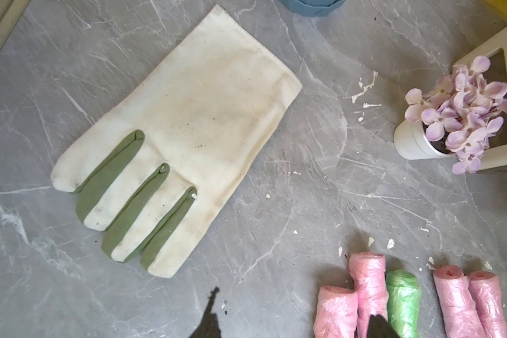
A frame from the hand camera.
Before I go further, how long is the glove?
9.7 inches
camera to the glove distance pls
9.9 inches
